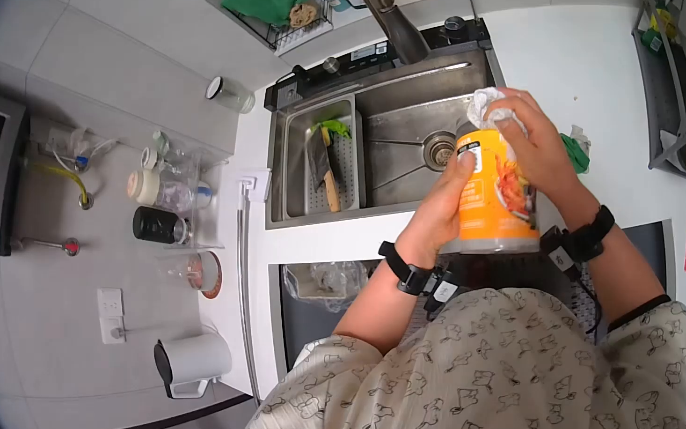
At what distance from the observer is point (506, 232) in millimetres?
265

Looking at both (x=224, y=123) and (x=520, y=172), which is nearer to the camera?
(x=520, y=172)

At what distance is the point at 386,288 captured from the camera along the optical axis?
340mm

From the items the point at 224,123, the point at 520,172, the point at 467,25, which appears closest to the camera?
the point at 520,172

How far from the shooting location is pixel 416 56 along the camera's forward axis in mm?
376

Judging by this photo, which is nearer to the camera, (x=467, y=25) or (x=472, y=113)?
(x=472, y=113)

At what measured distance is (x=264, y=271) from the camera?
0.791m

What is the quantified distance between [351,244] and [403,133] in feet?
1.280

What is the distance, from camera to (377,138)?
922mm

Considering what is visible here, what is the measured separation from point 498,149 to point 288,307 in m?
0.779

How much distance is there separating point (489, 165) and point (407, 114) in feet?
2.060

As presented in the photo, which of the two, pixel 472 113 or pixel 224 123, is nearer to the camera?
pixel 472 113

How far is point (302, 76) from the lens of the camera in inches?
29.89

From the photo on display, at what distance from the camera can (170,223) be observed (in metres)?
0.828

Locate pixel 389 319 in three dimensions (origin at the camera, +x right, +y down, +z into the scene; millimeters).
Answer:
(55, 131, 338)

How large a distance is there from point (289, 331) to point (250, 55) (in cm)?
94.3

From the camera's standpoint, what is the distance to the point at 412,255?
0.331m

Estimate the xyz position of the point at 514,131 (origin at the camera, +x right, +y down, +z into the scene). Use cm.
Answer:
(17.3, -8.5, 24.6)

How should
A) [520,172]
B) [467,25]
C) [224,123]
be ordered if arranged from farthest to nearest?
1. [224,123]
2. [467,25]
3. [520,172]

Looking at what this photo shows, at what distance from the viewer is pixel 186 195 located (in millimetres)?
790

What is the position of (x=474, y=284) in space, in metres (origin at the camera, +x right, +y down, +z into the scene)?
(0.611, 0.335, 1.229)

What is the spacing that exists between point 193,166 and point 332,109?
1.613 ft

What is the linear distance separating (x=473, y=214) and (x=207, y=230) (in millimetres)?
934
